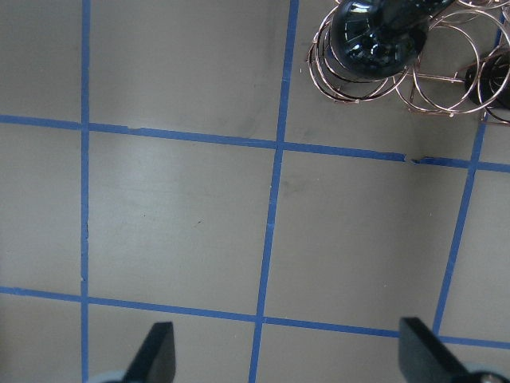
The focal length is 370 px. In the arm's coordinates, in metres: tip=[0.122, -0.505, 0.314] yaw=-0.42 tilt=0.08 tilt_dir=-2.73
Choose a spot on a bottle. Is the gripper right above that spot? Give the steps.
Bottle: at (378, 36)
Going straight down, the gripper lands at: (280, 199)
Offset right in the image ≈ 0.068 m
Offset up in the image ≈ 0.149 m
Image right, in the arm's axes = (cos(yaw), sin(yaw)) = (cos(-0.42), sin(-0.42)) = (0.913, -0.408)
Image up, in the arm's axes = (-sin(yaw), cos(yaw)) = (0.408, 0.913)
Move = offset right × image right + offset up × image up = 0.068 × (0.913, -0.408) + 0.149 × (0.408, 0.913) = (0.123, 0.108) m
Goal = tip + move = (0.122, -0.505) + (0.123, 0.108) = (0.245, -0.397) m
Length of the move = √(0.123² + 0.108²) = 0.164 m
Lined up (within 0.02 m)? 0.164 ≥ 0.02, so no
